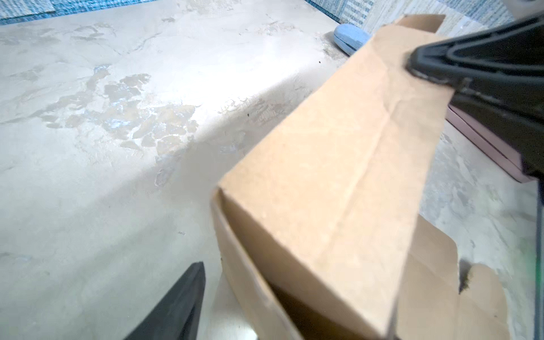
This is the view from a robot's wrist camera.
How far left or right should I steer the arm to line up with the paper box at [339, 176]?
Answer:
right: 2.3 centimeters
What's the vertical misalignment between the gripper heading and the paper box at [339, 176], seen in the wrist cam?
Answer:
up: 6.0 centimeters
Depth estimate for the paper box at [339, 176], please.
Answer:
5.5 centimeters
